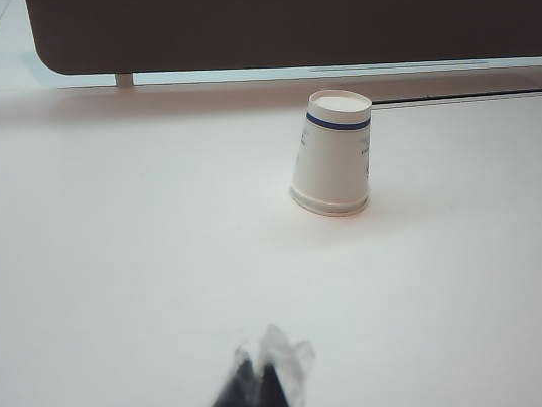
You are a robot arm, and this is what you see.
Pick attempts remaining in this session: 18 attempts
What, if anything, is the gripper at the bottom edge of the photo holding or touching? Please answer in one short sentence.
The gripper does not appear to be holding or touching any object.
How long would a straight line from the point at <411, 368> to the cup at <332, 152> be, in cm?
About 18.2 cm
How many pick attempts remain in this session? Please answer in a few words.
18 attempts
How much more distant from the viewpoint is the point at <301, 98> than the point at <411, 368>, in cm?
About 38.7 cm
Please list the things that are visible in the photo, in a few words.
Paper cup, white tabletop, dark panel, gripper tips
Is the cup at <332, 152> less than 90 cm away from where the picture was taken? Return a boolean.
True
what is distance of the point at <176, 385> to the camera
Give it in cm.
About 26.1 cm
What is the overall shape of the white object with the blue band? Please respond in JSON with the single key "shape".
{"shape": "truncated cone"}
